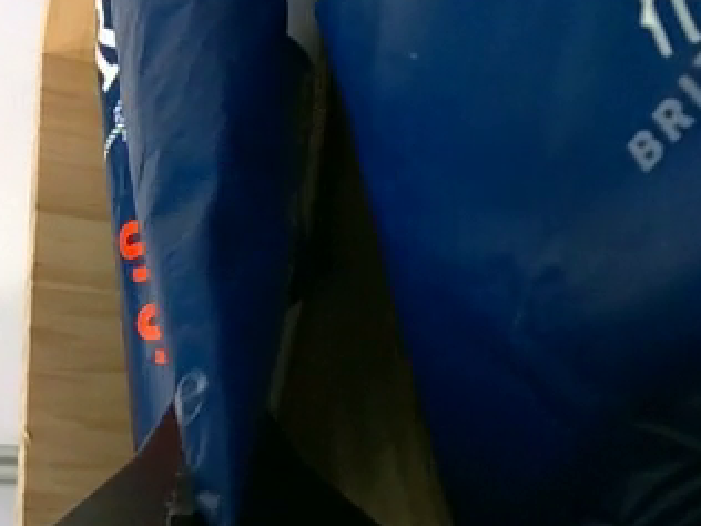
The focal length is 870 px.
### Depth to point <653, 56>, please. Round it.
7 centimeters

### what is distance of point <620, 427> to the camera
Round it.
7 centimeters

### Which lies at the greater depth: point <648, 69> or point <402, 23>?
point <402, 23>

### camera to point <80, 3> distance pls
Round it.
25 centimeters

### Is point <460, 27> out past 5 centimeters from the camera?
yes

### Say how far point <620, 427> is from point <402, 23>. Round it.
4 centimeters

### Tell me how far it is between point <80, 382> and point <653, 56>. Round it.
18 centimeters

